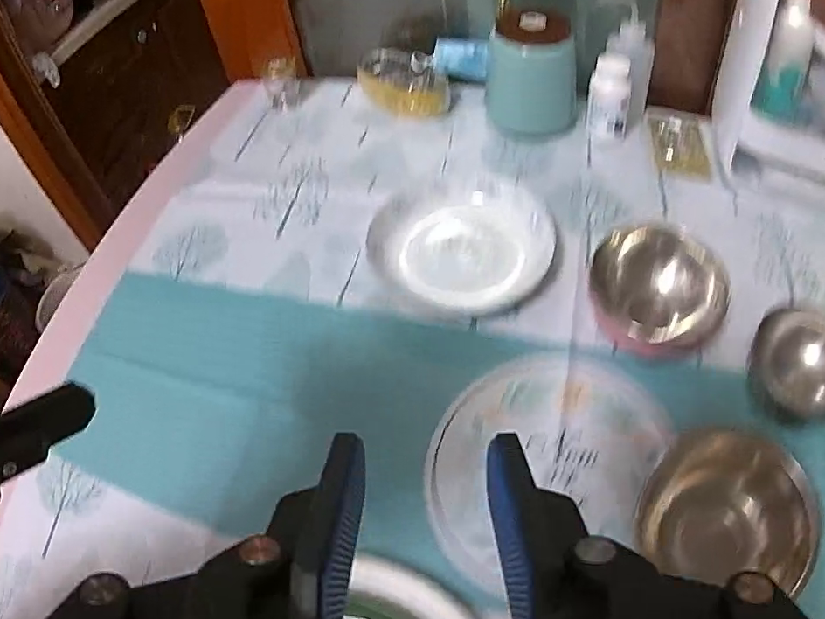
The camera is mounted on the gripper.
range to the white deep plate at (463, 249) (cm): 51.9
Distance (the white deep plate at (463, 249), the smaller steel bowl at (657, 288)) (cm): 19.0
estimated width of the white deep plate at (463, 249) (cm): 17.9
